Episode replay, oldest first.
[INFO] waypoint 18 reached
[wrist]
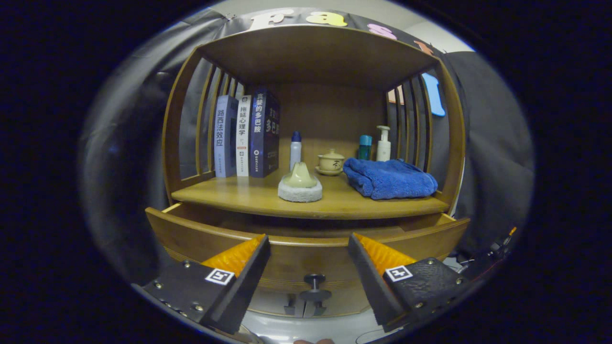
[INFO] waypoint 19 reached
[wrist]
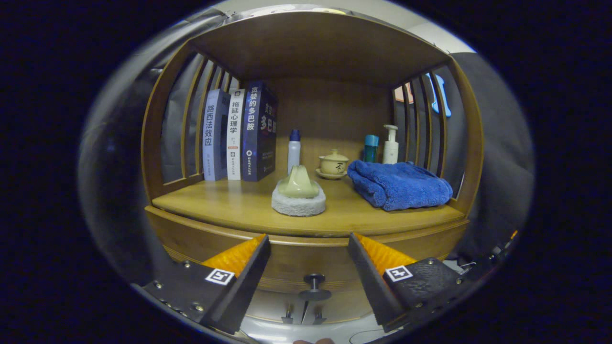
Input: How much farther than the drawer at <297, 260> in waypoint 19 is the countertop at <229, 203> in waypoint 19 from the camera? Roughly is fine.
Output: Taking the drawer at <297, 260> in waypoint 19 as the reference, the countertop at <229, 203> in waypoint 19 is farther away by 7 cm.
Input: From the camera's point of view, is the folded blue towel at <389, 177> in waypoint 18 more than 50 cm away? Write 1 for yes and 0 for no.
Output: 0
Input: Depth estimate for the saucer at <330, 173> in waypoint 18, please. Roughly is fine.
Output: Looking through the camera, the saucer at <330, 173> in waypoint 18 is about 44 cm away.
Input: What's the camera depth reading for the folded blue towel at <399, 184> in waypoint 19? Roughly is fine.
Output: The z-distance from the camera to the folded blue towel at <399, 184> in waypoint 19 is 20 cm.
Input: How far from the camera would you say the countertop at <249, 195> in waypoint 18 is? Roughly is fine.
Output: The camera sees the countertop at <249, 195> in waypoint 18 at a depth of 25 cm.
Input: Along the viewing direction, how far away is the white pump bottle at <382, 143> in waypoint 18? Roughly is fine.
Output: The photo places the white pump bottle at <382, 143> in waypoint 18 at a depth of 45 cm.
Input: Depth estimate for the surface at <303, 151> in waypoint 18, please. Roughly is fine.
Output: Measured from the camera, the surface at <303, 151> in waypoint 18 is 53 cm away.
